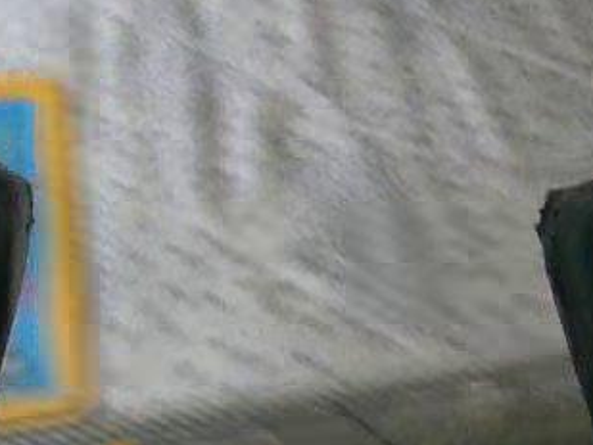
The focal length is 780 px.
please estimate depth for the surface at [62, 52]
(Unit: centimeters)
42 cm.
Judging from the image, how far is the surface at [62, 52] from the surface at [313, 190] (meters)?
0.16 m.
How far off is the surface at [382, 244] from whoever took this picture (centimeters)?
36 cm.
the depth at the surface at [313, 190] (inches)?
15 in.
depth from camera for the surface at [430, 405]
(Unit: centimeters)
33 cm.
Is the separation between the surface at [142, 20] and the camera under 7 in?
No.
